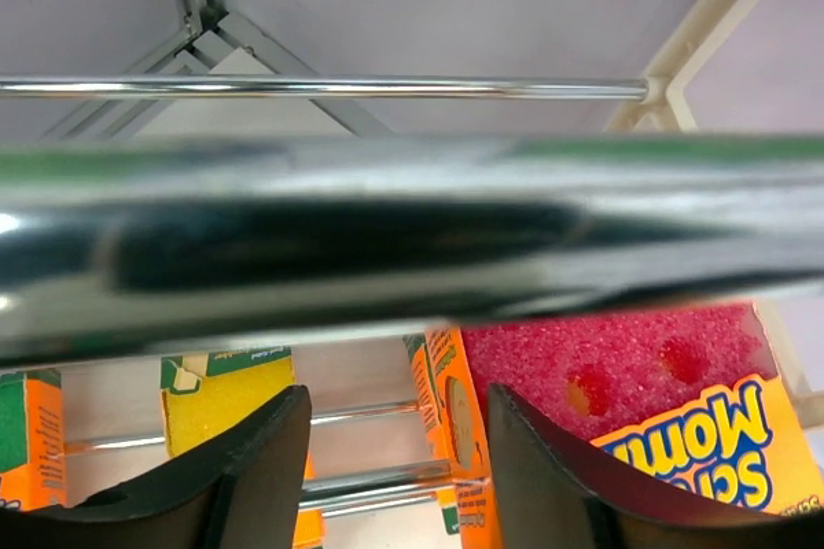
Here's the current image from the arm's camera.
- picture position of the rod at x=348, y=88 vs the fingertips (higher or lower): higher
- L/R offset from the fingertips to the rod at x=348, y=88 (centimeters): 2.3 left
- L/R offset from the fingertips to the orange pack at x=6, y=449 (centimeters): 19.3 left
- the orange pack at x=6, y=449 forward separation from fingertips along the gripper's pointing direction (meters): 0.041
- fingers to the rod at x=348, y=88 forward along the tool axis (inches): 6.2
